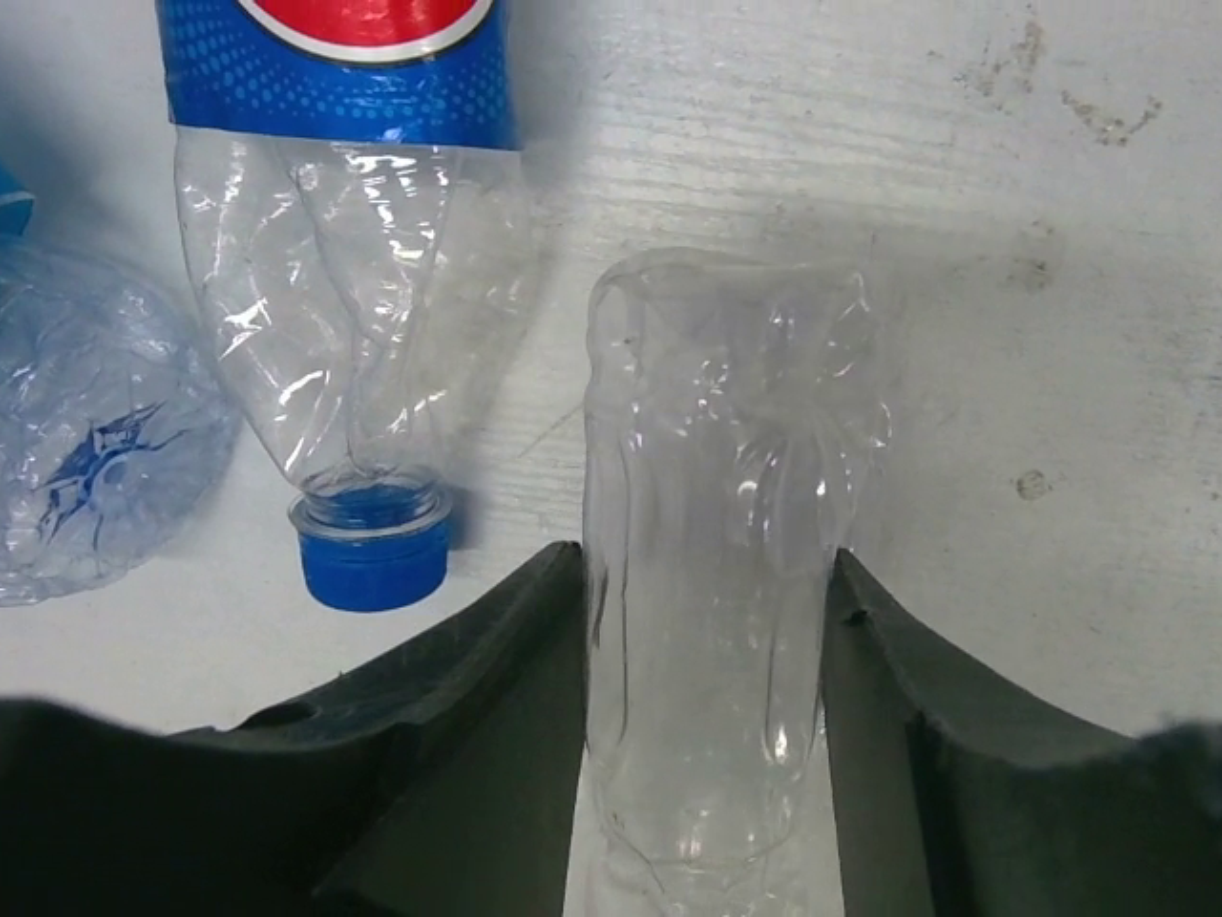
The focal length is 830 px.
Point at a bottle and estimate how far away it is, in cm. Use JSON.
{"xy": [361, 256], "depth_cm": 17.8}
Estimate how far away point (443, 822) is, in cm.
7.4
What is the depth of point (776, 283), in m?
0.174
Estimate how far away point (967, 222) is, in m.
0.171
